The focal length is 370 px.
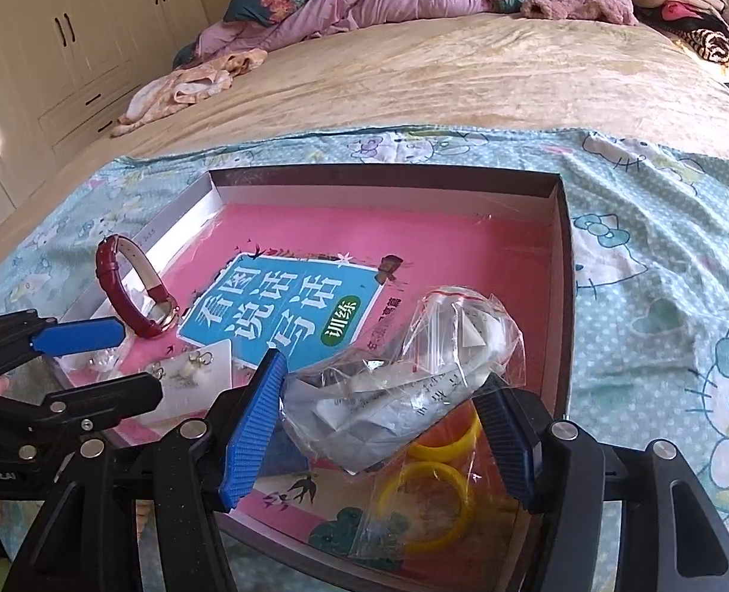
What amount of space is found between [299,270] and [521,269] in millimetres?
136

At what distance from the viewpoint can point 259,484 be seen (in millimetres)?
144

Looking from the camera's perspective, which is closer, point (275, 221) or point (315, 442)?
point (315, 442)

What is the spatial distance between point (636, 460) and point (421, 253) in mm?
176

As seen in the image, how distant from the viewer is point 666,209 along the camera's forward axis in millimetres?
198

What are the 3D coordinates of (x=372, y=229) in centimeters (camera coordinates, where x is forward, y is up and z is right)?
(24.9, 4.6, 0.5)

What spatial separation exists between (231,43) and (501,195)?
1442 mm

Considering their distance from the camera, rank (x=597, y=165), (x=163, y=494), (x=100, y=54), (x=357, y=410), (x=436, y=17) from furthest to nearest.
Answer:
(x=100, y=54) > (x=436, y=17) > (x=597, y=165) > (x=357, y=410) > (x=163, y=494)

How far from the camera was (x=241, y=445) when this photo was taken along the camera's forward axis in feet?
0.26

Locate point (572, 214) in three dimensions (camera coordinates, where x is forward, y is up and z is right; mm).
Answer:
(219, 54, 143)

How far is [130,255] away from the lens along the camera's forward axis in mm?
206

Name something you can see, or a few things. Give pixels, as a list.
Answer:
- crumpled clear zip bag (441, 340)

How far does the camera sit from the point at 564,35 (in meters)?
0.63

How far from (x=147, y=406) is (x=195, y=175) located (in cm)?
35.1

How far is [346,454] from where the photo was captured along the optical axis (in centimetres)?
10.1

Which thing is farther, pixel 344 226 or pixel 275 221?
pixel 275 221

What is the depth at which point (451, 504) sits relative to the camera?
4.68 inches

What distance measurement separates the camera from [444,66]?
0.51m
